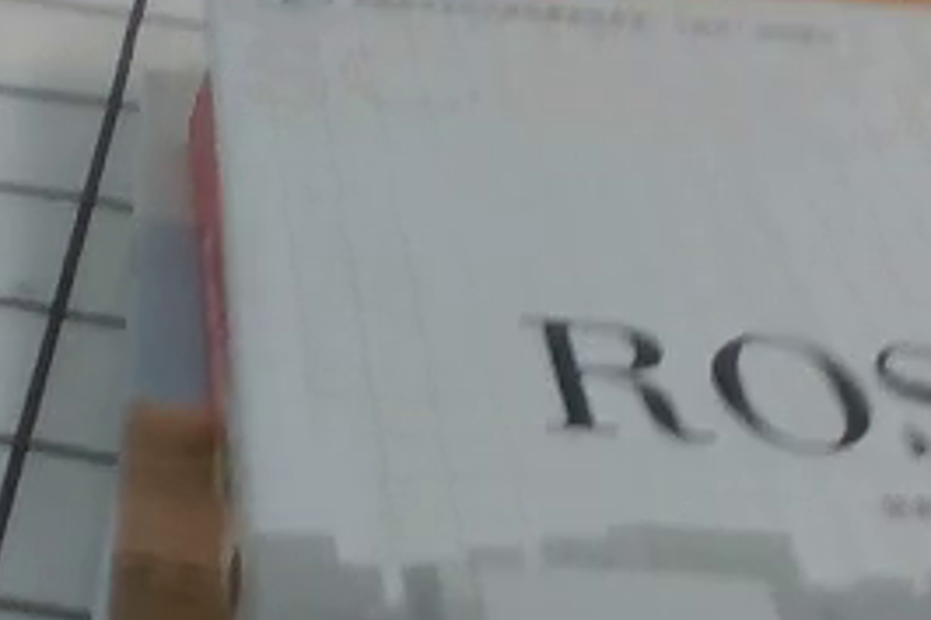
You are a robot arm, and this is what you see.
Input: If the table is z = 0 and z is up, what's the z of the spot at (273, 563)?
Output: About 0.044 meters
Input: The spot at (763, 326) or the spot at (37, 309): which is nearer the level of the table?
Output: The spot at (37, 309)
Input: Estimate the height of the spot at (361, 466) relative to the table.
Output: About 0.045 meters
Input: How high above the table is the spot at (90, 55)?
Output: About 0.000 meters
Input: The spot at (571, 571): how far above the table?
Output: About 0.045 meters
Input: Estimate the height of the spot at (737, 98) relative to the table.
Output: About 0.045 meters
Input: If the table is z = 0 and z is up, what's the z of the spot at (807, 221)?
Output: About 0.045 meters
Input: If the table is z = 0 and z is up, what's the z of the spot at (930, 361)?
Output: About 0.044 meters
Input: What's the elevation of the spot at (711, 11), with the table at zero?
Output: About 0.045 meters
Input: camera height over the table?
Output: About 0.218 meters
